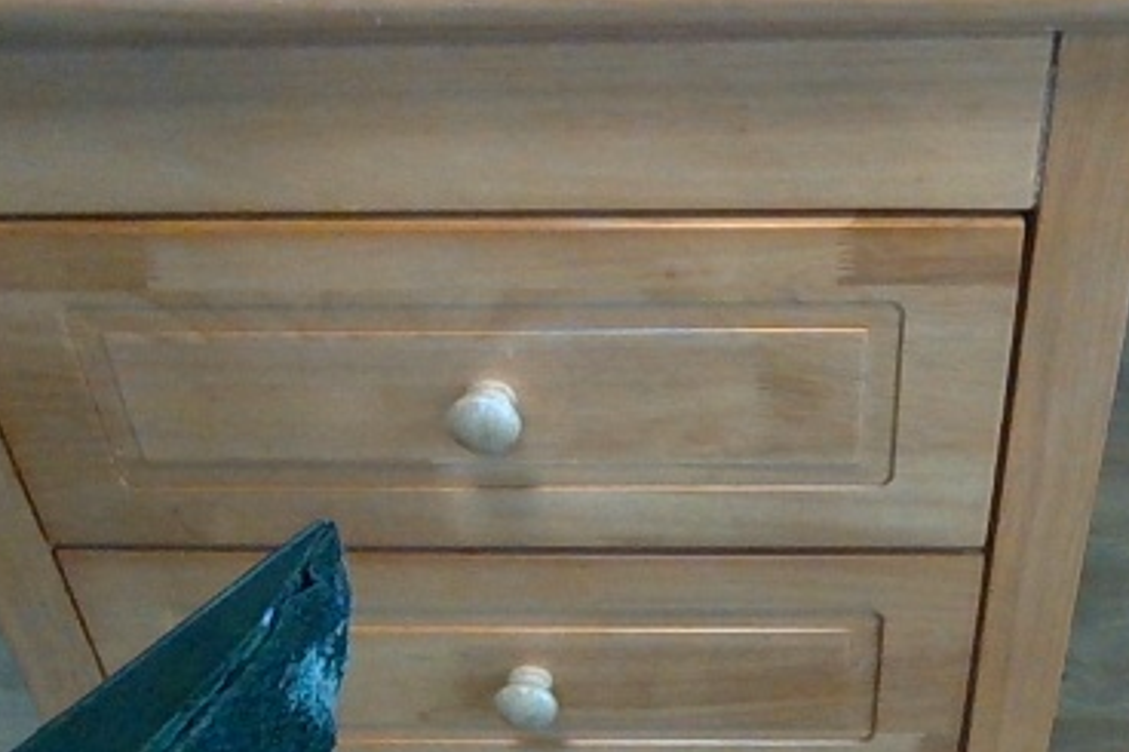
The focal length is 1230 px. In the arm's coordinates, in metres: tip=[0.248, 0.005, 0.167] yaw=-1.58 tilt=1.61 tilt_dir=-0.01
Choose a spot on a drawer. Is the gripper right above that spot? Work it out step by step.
Drawer: pixel (234, 388)
Where the gripper would land: below the image
Gap right in the image ≈ -0.196 m
Gap up in the image ≈ 0.295 m
Image right, in the arm's axes = (cos(yaw), sin(yaw)) = (cos(-1.58), sin(-1.58)) = (-0.009, -1.000)
Image up, in the arm's axes = (-sin(yaw), cos(yaw)) = (1.000, -0.009)
Move = gap right × image right + gap up × image up = -0.196 × (-0.009, -1.000) + 0.295 × (1.000, -0.009) = (0.297, 0.193) m
Target = tip + move = (0.248, 0.005) + (0.297, 0.193) = (0.545, 0.198) m
Length of the move = √(0.297² + 0.193²) = 0.354 m
Lined up (within 0.02 m)? 0.354 ≥ 0.02, so no
